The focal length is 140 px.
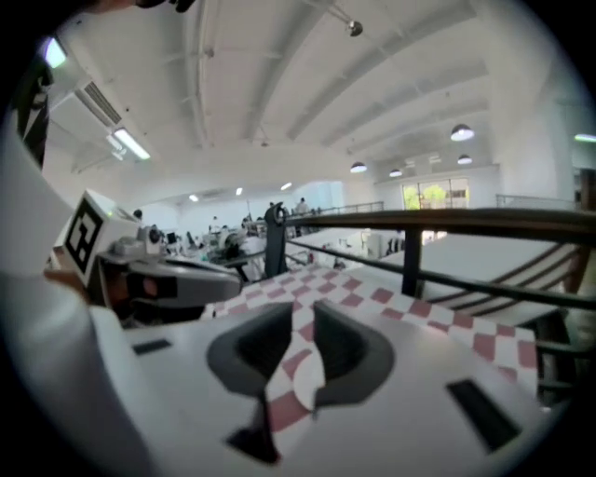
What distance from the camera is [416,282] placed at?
0.430m

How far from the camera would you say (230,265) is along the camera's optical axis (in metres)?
1.229

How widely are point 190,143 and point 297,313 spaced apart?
5.188 metres

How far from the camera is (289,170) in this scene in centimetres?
477.3

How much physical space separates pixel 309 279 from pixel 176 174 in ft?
17.176

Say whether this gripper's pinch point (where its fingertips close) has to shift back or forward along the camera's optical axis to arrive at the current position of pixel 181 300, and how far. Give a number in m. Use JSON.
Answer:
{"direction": "back", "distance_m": 0.019}

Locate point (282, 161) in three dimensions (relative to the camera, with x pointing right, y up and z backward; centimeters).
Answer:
(-69.4, 262.3, -462.4)

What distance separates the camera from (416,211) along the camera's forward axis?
1.267 ft

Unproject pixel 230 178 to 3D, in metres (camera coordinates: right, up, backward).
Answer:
(-2.322, 1.846, -4.073)

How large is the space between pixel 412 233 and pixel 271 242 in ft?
3.027

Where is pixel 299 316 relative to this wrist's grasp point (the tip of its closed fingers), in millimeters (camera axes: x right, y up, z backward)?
(-2, -220, -328)

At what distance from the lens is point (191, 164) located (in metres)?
3.451

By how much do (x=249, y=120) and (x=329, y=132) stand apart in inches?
112.22

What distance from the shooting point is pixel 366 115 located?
327.9 cm

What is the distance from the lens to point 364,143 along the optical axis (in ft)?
15.928

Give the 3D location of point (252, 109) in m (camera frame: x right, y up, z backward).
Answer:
(-1.212, 3.096, -2.652)

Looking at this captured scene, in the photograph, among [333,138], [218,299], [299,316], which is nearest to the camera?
[218,299]

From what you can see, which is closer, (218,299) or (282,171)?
(218,299)

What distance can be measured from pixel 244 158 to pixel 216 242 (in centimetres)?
386.1

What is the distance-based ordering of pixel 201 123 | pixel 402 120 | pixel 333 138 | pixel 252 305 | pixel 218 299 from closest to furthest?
pixel 218 299 < pixel 252 305 < pixel 201 123 < pixel 402 120 < pixel 333 138

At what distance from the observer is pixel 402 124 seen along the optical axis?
3390 mm

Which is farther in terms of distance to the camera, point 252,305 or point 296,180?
point 296,180

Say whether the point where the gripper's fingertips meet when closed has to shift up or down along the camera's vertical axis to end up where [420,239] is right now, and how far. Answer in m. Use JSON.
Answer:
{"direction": "up", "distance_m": 0.037}

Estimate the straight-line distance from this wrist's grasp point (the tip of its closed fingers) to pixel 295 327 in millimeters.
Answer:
362

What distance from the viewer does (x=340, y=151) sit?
17.816 feet

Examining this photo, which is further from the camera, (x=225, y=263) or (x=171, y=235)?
(x=171, y=235)

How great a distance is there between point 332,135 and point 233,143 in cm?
358.5
